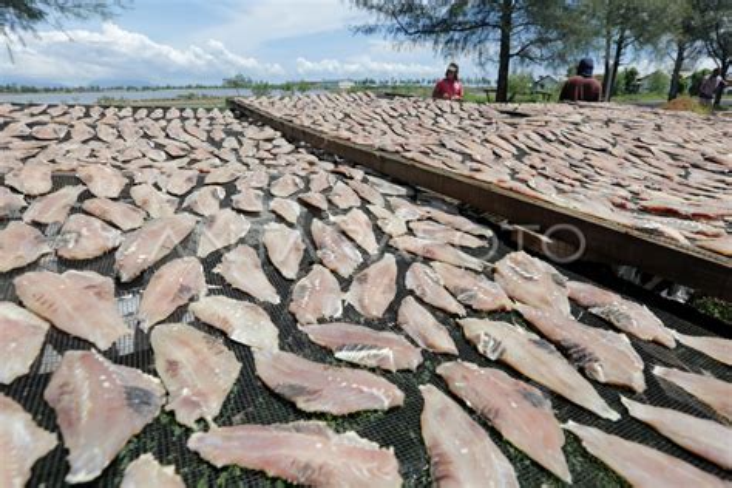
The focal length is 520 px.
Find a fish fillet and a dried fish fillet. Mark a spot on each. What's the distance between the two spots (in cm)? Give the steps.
Fish fillet: at (535, 362), depth ~ 62.5 cm
Dried fish fillet: at (325, 385), depth ~ 58.7 cm
Difference across the image ~ 25.0 cm
Depth difference = 62.5 - 58.7 = 3.8 cm
Total distance = sqrt(difference across the image**2 + depth difference**2) = sqrt(25.0**2 + 3.8**2) = 25.3 cm
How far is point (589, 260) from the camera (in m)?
0.799
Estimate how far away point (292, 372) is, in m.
0.597
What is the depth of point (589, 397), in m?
0.592
